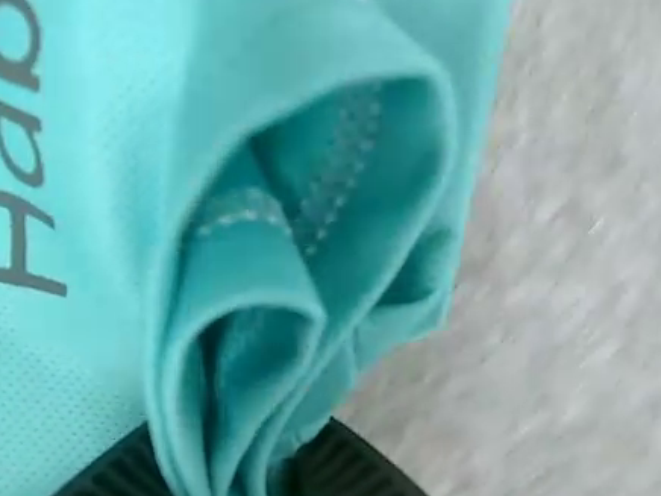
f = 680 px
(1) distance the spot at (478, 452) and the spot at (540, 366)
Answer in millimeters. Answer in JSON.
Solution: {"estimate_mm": 38}
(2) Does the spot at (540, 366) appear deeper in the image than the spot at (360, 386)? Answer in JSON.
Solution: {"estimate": true}
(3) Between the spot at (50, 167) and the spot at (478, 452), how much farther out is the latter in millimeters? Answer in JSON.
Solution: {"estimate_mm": 114}
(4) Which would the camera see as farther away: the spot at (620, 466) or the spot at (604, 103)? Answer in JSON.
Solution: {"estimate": "spot at (620, 466)"}
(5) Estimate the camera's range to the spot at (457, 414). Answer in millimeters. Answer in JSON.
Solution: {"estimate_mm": 227}
